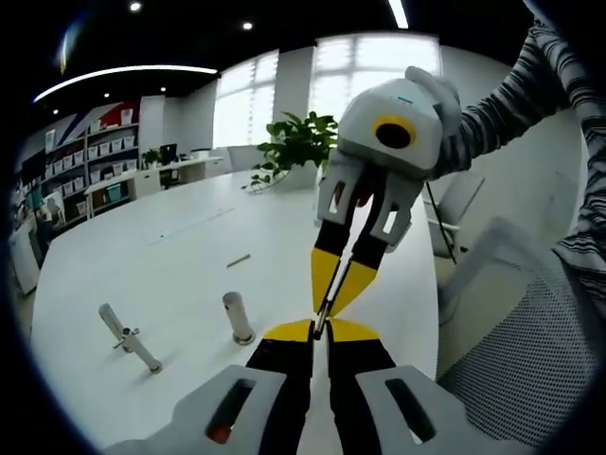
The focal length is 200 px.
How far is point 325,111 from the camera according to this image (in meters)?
2.44

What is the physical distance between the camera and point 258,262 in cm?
34.4

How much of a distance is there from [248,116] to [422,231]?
366.9 centimetres

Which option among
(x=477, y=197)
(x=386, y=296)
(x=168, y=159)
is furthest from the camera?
(x=168, y=159)

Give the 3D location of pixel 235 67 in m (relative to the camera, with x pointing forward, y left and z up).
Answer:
(2.895, 1.680, 3.432)

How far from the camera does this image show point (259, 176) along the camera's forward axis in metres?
0.85

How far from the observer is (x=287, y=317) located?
0.778 ft

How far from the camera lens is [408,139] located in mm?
105

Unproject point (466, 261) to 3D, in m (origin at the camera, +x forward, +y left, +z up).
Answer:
(0.262, -0.250, -0.048)

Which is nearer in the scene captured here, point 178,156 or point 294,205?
point 294,205

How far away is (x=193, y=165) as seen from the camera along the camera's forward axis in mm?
2891

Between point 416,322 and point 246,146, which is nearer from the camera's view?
point 416,322

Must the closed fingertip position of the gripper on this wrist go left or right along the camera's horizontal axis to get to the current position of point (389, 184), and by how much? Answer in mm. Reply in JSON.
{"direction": "right", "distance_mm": 56}

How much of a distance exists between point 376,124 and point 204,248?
1.256ft

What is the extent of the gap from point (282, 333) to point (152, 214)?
702 millimetres

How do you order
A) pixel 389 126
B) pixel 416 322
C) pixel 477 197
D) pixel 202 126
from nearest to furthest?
1. pixel 389 126
2. pixel 416 322
3. pixel 477 197
4. pixel 202 126

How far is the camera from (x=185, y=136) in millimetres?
4157

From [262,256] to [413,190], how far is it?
11.41 inches

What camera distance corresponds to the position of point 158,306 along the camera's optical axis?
0.21 metres

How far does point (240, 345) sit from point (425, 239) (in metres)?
0.49

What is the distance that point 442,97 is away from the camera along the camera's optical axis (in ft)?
0.30

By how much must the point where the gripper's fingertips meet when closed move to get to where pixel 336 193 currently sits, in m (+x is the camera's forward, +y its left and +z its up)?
(0.038, -0.013, 0.088)

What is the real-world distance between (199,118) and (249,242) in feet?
16.78

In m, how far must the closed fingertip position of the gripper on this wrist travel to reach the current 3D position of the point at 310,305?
0.15

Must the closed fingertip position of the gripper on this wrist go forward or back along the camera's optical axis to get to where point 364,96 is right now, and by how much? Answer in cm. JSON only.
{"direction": "back", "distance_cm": 1.9}

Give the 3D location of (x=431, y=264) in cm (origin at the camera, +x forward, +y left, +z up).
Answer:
(36.3, -23.9, -6.8)

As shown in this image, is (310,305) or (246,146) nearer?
(310,305)
